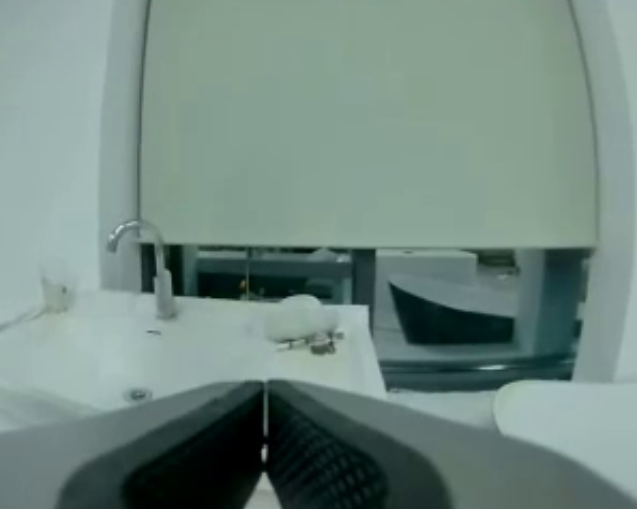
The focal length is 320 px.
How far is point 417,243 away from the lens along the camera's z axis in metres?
0.897

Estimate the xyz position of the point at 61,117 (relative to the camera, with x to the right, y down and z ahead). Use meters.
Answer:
(-0.756, -0.396, 0.725)

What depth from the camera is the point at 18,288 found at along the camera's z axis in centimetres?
81.0

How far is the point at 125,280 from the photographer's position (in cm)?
96.1

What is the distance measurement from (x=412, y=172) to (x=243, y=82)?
21.85 inches

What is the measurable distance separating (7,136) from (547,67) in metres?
1.747

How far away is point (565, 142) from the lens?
0.829m

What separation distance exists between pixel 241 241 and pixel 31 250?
68.4 cm

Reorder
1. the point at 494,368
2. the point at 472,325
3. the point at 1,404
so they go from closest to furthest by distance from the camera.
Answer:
the point at 1,404, the point at 494,368, the point at 472,325

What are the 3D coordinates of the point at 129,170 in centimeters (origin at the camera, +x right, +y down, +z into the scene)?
(-60.3, -26.2, 90.7)

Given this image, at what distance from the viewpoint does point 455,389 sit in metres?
1.068

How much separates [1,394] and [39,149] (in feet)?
2.588

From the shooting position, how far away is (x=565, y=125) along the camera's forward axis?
822 millimetres

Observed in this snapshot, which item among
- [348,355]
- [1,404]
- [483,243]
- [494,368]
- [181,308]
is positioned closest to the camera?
[1,404]

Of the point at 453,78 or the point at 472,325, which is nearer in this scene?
the point at 453,78

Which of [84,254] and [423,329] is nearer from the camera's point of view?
[84,254]

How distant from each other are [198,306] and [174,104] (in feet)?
2.041

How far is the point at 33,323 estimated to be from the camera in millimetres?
609

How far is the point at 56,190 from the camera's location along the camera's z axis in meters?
0.756

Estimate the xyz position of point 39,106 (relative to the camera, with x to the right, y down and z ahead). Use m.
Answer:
(-0.860, -0.448, 0.723)

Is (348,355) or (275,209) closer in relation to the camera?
(348,355)

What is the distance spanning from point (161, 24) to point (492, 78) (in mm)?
1053

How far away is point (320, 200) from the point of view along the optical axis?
89.4 centimetres
